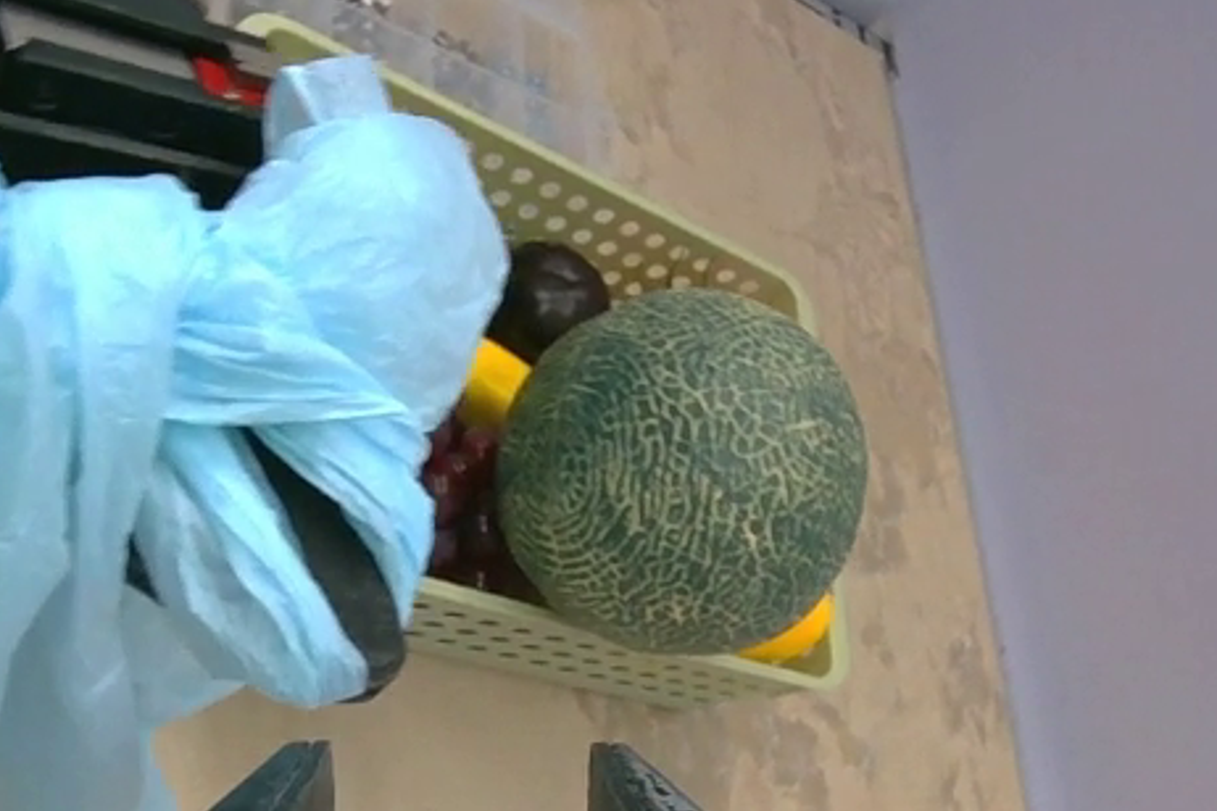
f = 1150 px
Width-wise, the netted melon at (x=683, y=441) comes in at 0.113 meters.
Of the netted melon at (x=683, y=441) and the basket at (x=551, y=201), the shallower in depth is the netted melon.
